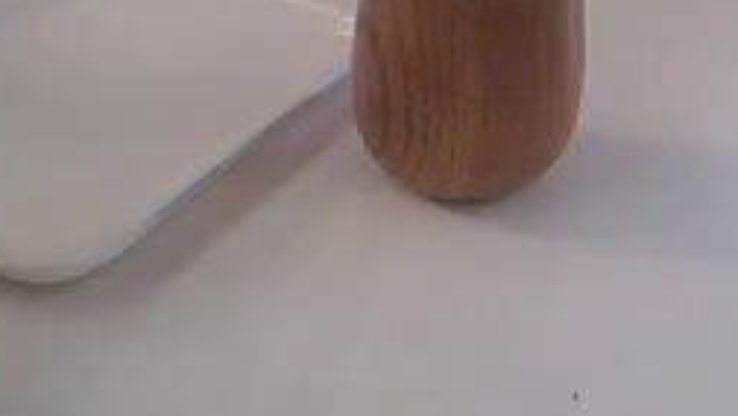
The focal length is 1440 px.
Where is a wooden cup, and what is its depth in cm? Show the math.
Position in the image: (467, 57)
Opposite edges: (355, 57), (584, 57)
Apparent span = 584 - 355 = 229 px
Physical span: about 7.2 cm
Depth = focal length * physical span / apparent span = 1440 * 7.2 / 229 = 45.3 cm
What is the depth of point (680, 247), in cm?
45.7
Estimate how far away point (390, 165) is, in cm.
46.5
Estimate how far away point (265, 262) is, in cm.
44.6
